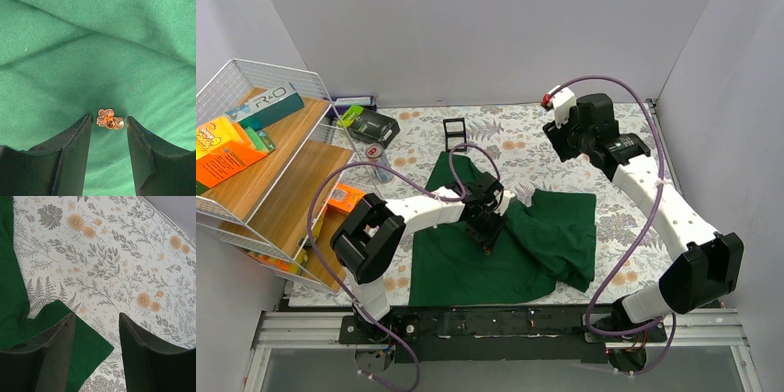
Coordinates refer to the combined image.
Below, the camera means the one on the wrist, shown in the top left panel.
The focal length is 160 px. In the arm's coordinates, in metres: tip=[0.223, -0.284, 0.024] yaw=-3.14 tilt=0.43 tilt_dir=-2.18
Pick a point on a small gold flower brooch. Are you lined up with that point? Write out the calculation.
Small gold flower brooch: pixel (110, 120)
Going straight down, the gripper lands at: (108, 118)
Error right in the image: about 0.002 m
Error up in the image: about -0.001 m
Image right, in the arm's axes = (cos(yaw), sin(yaw)) = (cos(-3.14), sin(-3.14)) = (-1.000, -0.002)
Image up, in the arm's axes = (-sin(yaw), cos(yaw)) = (0.002, -1.000)
Move = error right * image right + error up * image up = 0.002 * (-1.000, -0.002) + (-0.001) * (0.002, -1.000) = (-0.002, 0.001) m
Goal = tip + move = (0.223, -0.284) + (-0.002, 0.001) = (0.221, -0.283) m
Length of the move = sqrt((-0.002)^2 + 0.001^2) = 0.002 m
Lined up (within 0.02 m)? 0.002 < 0.02, so yes
